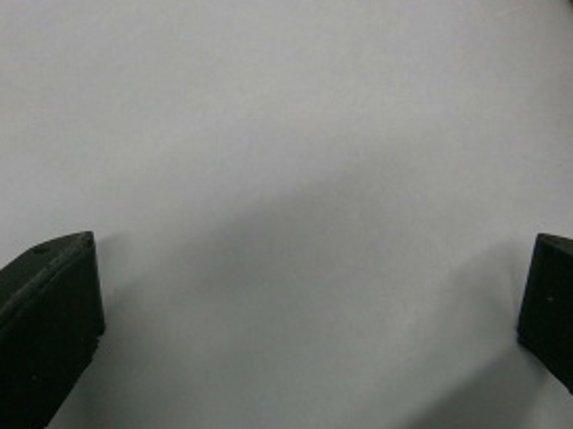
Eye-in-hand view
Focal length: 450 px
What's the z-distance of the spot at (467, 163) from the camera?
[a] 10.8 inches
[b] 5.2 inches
b

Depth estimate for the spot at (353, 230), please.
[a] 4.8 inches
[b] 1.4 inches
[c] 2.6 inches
a

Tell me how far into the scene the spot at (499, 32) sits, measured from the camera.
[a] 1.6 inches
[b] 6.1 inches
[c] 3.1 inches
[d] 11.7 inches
b

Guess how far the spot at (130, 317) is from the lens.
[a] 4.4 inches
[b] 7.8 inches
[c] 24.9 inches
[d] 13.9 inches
a

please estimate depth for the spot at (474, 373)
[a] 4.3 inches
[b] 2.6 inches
a

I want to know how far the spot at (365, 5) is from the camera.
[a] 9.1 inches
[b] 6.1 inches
b

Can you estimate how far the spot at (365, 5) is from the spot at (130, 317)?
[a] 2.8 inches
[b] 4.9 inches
b

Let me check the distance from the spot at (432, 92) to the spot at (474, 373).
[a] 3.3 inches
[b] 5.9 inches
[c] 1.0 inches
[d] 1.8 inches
a

